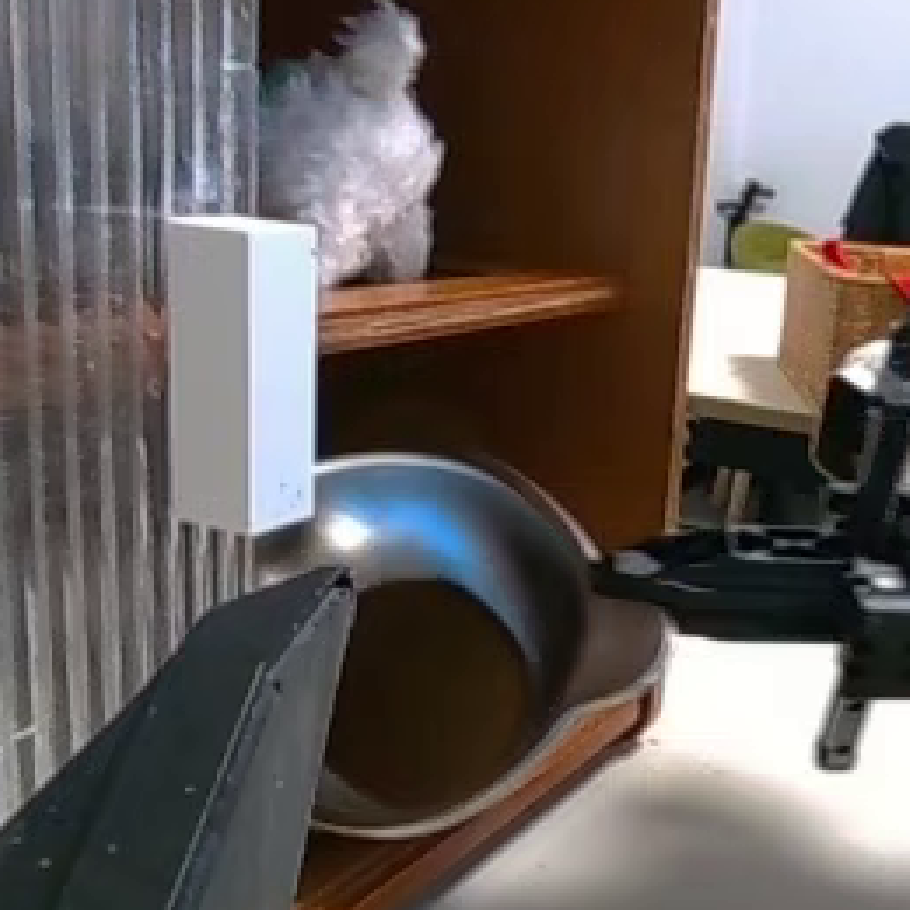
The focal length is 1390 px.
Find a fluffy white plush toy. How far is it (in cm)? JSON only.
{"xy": [348, 145], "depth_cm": 36.5}
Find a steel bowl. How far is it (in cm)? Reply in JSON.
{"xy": [488, 645], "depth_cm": 37.0}
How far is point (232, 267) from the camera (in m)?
0.258
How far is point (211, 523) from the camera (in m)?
0.273
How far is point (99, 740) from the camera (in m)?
0.079
